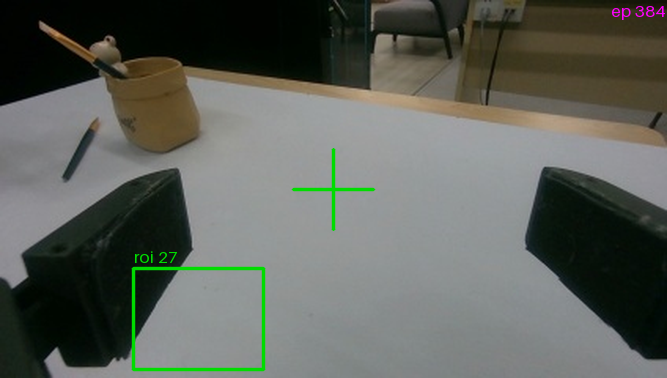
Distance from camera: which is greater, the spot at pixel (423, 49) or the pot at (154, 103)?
the spot at pixel (423, 49)
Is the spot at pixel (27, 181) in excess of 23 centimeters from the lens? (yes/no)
yes
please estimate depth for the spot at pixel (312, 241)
23.1 centimeters
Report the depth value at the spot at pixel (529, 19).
126.2 centimeters
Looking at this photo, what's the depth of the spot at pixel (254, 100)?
47.0 centimeters
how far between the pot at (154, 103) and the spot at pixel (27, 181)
13.9 centimeters
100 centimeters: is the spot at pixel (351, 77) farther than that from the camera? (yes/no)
yes
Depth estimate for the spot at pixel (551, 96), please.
135.2 centimeters
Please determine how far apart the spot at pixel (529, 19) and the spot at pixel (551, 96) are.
31.1 centimeters
